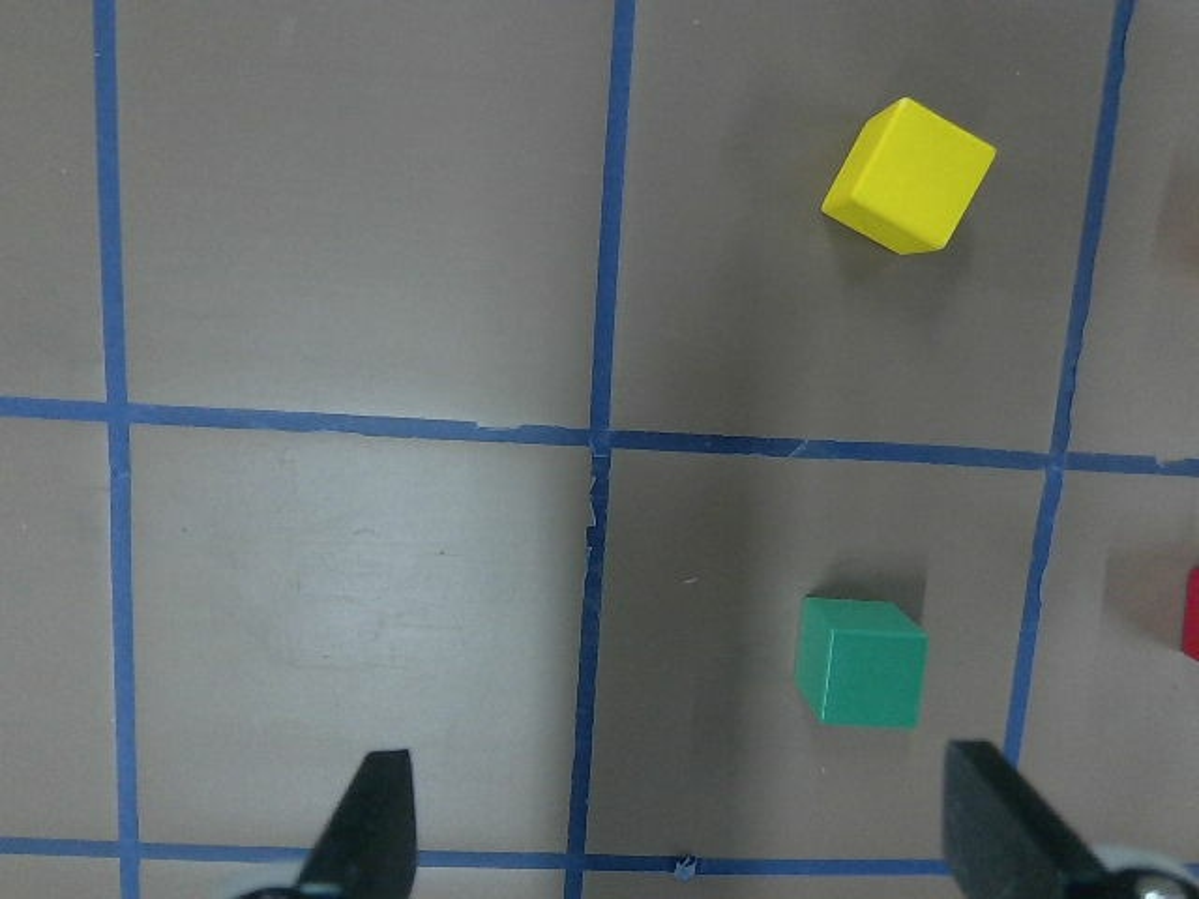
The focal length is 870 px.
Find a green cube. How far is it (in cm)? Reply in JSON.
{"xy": [858, 663], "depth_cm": 41.9}
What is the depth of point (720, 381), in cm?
44.3
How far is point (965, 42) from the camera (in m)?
0.422
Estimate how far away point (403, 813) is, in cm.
13.9
